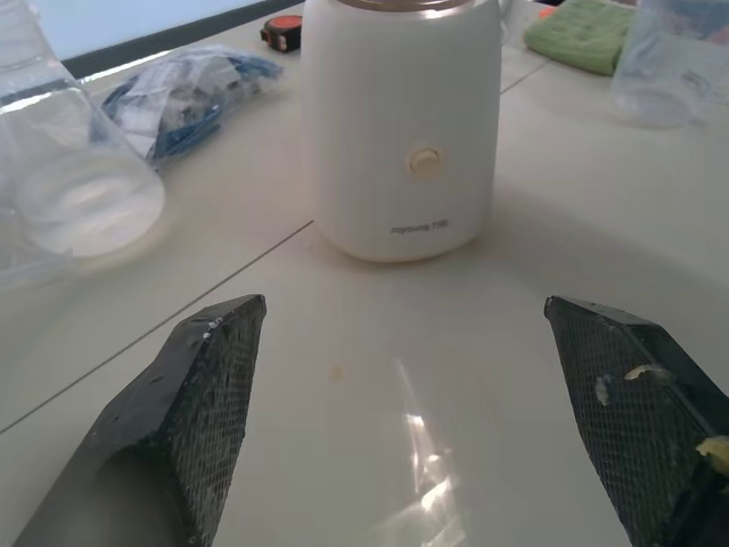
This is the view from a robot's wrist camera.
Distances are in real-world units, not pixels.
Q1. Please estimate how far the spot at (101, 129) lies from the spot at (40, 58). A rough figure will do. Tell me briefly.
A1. Around 6cm, point to point.

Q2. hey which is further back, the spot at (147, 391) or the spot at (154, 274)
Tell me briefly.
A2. That would be the spot at (154, 274).

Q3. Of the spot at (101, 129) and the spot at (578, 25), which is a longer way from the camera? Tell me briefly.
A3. The spot at (578, 25) sits farther back.

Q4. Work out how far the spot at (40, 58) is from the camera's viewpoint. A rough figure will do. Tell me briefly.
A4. 28cm.

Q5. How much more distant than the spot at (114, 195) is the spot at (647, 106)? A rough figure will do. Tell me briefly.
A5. by 10cm

